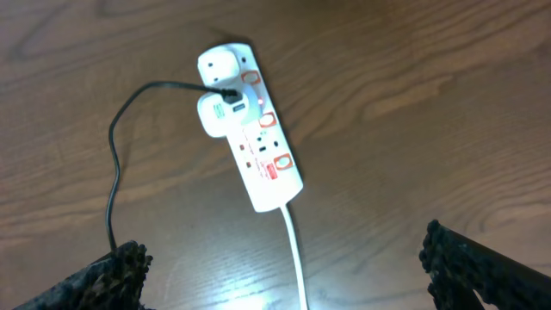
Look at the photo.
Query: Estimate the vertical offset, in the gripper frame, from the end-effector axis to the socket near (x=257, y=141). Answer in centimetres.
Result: Go 5.4 cm down.
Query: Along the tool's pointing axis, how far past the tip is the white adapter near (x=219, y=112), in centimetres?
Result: That'd be 22.2 cm.
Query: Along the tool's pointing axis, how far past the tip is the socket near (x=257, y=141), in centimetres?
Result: That'd be 23.7 cm.
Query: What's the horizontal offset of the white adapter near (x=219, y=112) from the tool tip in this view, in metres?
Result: About 0.060 m to the left.
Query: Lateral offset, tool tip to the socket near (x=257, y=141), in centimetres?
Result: 1.9 cm to the left, more or less.
